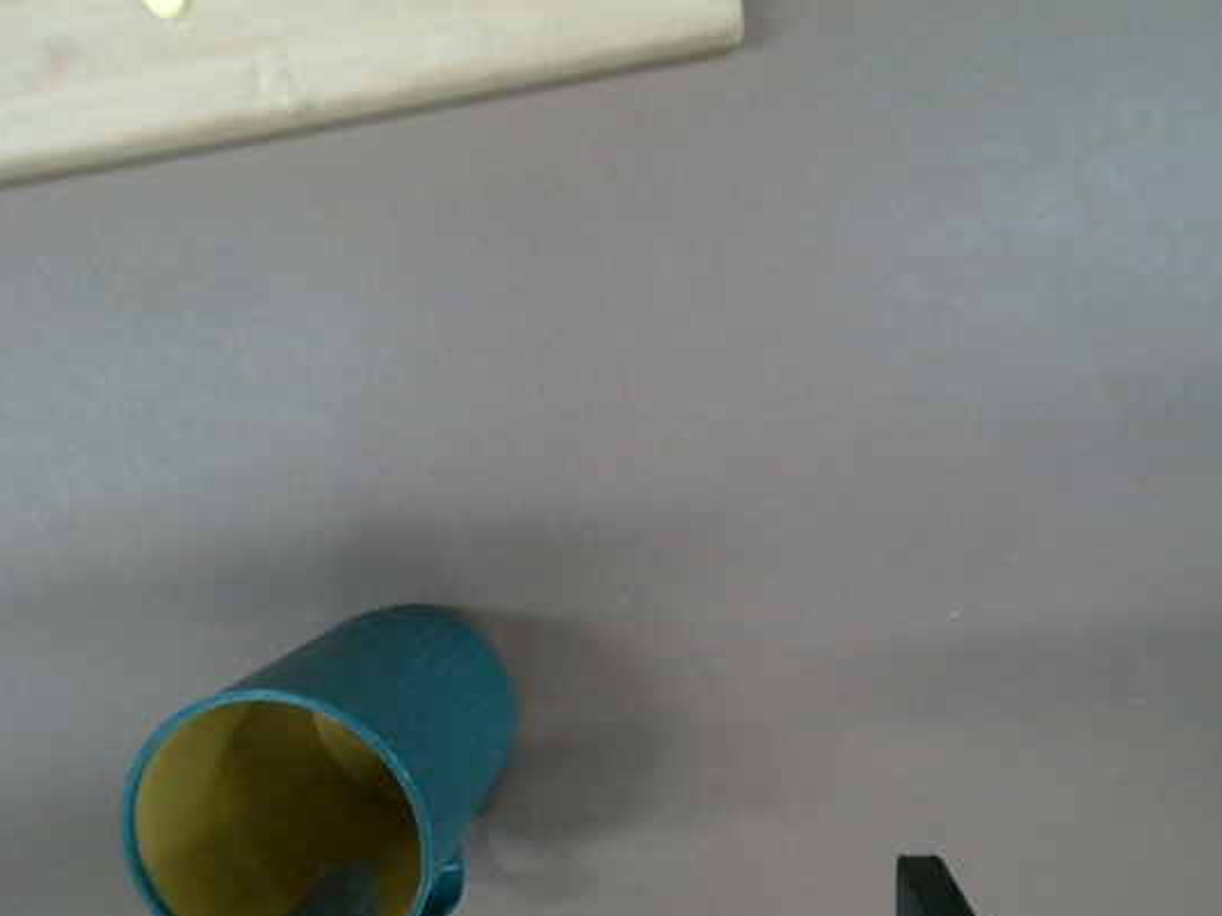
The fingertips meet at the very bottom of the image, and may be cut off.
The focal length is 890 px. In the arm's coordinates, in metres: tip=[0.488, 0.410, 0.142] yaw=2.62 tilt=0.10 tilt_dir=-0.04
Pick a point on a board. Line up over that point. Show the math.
Board: pixel (67, 81)
Where the gripper would land: (697, 661)
Error right in the image ≈ -0.186 m
Error up in the image ≈ 0.184 m
Image right, in the arm's axes = (cos(yaw), sin(yaw)) = (cos(2.62), sin(2.62)) = (-0.867, 0.498)
Image up, in the arm's axes = (-sin(yaw), cos(yaw)) = (-0.498, -0.867)
Move = error right × image right + error up × image up = -0.186 × (-0.867, 0.498) + 0.184 × (-0.498, -0.867) = (0.070, -0.252) m
Goal = tip + move = (0.488, 0.410) + (0.070, -0.252) = (0.558, 0.158) m
Distance to move = √(0.070² + (-0.252)²) = 0.262 m
Lined up before moving (within 0.02 m)? 0.262 ≥ 0.02, so no
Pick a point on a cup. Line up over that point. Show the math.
Cup: pixel (261, 809)
Where the gripper would land: (697, 661)
Error right in the image ≈ -0.132 m
Error up in the image ≈ -0.037 m
Image right, in the arm's axes = (cos(yaw), sin(yaw)) = (cos(2.62), sin(2.62)) = (-0.867, 0.498)
Image up, in the arm's axes = (-sin(yaw), cos(yaw)) = (-0.498, -0.867)
Move = error right × image right + error up × image up = -0.132 × (-0.867, 0.498) + (-0.037) × (-0.498, -0.867) = (0.133, -0.034) m
Goal = tip + move = (0.488, 0.410) + (0.133, -0.034) = (0.621, 0.376) m
Distance to move = √(0.133² + (-0.034)²) = 0.137 m
Lined up before moving (within 0.02 m)? 0.137 ≥ 0.02, so no
